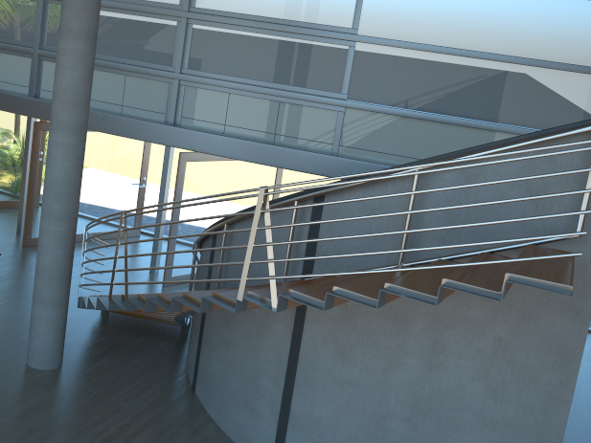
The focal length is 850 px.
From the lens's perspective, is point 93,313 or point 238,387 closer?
point 238,387

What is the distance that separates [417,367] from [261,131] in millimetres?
5999

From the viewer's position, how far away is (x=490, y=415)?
6.37 meters

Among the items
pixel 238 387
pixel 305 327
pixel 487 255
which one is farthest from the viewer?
pixel 238 387

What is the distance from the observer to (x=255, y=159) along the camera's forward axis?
11689 mm

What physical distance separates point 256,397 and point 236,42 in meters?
5.80

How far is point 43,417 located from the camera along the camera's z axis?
7836mm

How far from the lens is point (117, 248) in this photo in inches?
279

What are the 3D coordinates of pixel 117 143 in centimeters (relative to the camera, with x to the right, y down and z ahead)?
(-292, -129, 1373)

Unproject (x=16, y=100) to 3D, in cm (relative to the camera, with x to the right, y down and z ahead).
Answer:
(-434, -188, 1289)

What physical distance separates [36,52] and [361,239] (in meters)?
8.13

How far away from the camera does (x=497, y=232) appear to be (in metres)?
6.16

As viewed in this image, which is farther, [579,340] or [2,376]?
[2,376]

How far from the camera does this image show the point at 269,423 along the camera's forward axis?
7.57 meters

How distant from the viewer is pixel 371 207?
21.9ft

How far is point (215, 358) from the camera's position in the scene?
839 cm

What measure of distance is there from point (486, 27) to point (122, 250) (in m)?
6.56

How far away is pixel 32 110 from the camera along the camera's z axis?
1279cm

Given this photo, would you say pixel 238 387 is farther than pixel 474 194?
Yes

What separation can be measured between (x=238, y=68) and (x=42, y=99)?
126 inches

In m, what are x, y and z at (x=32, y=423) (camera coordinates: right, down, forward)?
(-2.41, 1.85, 7.69)

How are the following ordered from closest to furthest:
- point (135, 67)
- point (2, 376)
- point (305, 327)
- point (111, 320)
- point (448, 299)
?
point (448, 299) < point (305, 327) < point (2, 376) < point (111, 320) < point (135, 67)

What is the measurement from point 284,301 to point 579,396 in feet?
20.6
